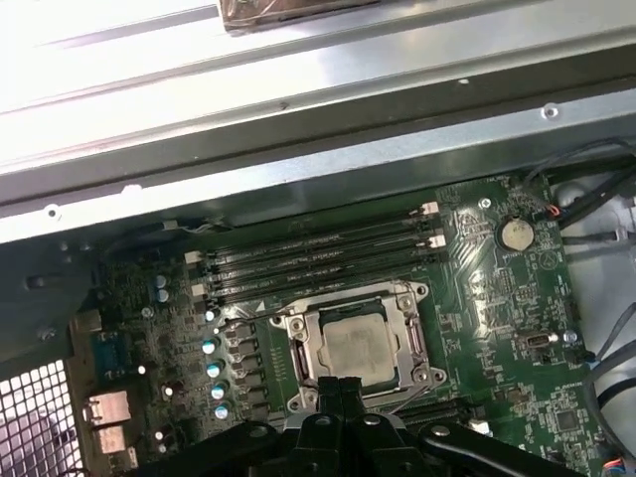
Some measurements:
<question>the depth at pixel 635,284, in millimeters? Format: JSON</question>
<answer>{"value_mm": 264}</answer>
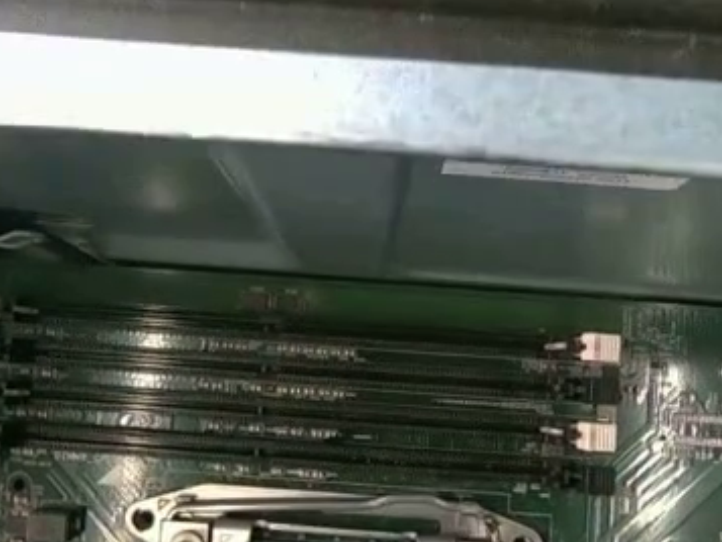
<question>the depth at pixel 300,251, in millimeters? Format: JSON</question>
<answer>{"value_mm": 174}</answer>
